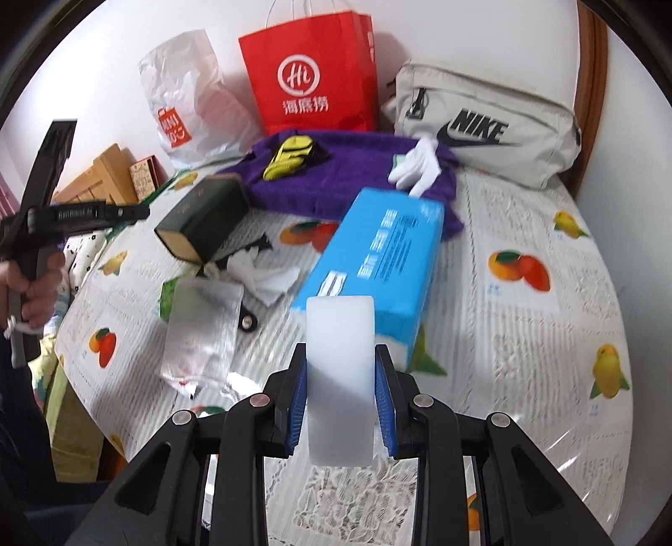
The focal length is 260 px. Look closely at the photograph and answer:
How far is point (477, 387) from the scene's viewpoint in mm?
178

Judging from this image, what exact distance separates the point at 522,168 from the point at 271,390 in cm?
46.1

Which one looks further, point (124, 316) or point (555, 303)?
point (124, 316)

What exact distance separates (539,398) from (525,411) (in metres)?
0.021

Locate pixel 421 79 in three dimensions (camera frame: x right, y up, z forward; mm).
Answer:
(137, 355, 324)

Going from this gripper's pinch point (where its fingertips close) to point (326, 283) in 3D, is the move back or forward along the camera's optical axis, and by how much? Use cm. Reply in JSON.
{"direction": "forward", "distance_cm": 5.9}

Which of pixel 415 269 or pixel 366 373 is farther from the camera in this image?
pixel 415 269

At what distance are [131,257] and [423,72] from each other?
605 millimetres

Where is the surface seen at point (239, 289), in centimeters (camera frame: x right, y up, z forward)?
(-9.7, -0.3, 23.4)

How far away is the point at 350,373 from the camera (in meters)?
0.106

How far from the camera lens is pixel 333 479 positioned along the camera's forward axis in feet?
0.492

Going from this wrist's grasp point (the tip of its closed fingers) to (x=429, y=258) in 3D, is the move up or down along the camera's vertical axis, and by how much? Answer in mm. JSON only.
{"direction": "up", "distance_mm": 58}

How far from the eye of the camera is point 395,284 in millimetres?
179

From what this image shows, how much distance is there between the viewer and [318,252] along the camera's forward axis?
29.0cm

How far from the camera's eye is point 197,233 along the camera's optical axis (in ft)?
0.888

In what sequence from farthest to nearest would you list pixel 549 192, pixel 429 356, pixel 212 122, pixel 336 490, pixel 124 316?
pixel 212 122 > pixel 549 192 > pixel 124 316 > pixel 429 356 > pixel 336 490

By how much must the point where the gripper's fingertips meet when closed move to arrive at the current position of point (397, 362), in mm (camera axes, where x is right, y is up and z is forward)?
(40, -20, 52)

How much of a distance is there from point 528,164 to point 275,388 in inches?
18.25

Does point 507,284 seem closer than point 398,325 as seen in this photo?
No

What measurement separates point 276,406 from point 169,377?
213 millimetres

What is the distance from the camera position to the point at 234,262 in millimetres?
270

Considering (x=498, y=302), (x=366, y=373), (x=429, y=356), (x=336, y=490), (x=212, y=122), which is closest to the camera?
(x=366, y=373)

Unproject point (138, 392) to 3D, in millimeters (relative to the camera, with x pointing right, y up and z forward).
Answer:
(-223, -117, 201)

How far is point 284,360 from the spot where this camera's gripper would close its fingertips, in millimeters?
103

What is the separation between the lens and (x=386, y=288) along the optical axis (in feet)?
0.583

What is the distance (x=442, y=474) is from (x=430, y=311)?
0.192 metres

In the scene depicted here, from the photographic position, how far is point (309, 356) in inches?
4.37
